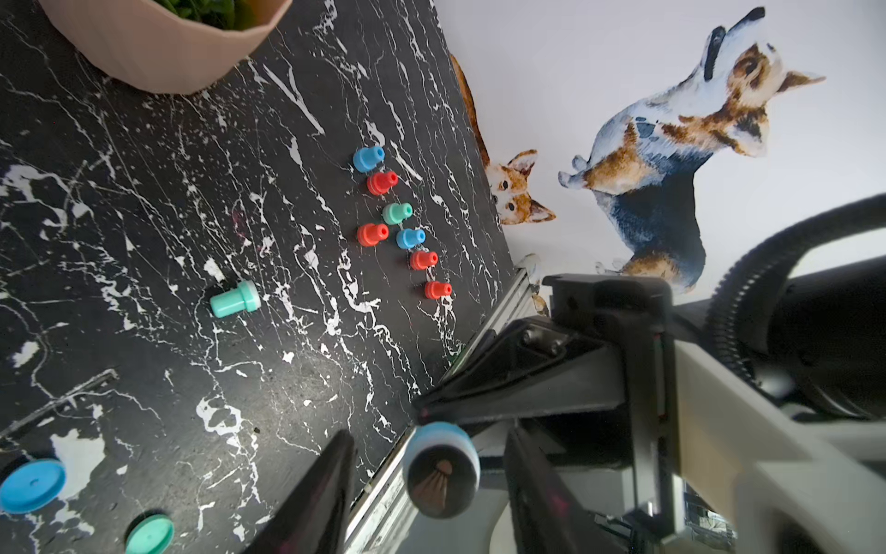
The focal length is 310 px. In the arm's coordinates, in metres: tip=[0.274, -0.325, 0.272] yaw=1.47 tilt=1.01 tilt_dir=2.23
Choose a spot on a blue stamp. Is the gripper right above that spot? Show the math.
Blue stamp: at (441, 471)
Where the gripper would land: (200, 367)
Gap right in the image ≈ 0.013 m
Gap up in the image ≈ -0.014 m
Image right, in the arm's axes = (cos(yaw), sin(yaw)) = (cos(1.47), sin(1.47)) = (0.101, 0.995)
Image up, in the arm's axes = (-sin(yaw), cos(yaw)) = (-0.995, 0.101)
Move = gap right * image right + gap up * image up = 0.013 * (0.101, 0.995) + (-0.014) * (-0.995, 0.101) = (0.015, 0.012) m
Target = tip + move = (0.274, -0.325) + (0.015, 0.012) = (0.289, -0.313) m
Length of the move = sqrt(0.015^2 + 0.012^2) = 0.019 m
Lined up (within 0.02 m)? 0.019 < 0.02, so yes
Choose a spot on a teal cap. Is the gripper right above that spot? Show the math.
Teal cap: at (147, 533)
Where the gripper would land: (200, 367)
Gap right in the image ≈ -0.023 m
Gap up in the image ≈ -0.109 m
Image right, in the arm's axes = (cos(yaw), sin(yaw)) = (cos(1.47), sin(1.47)) = (0.101, 0.995)
Image up, in the arm's axes = (-sin(yaw), cos(yaw)) = (-0.995, 0.101)
Move = gap right * image right + gap up * image up = -0.023 * (0.101, 0.995) + (-0.109) * (-0.995, 0.101) = (0.106, -0.034) m
Target = tip + move = (0.274, -0.325) + (0.106, -0.034) = (0.380, -0.359) m
Length of the move = sqrt(0.106^2 + (-0.034)^2) = 0.111 m
Lined up (within 0.02 m)? 0.111 >= 0.02, so no
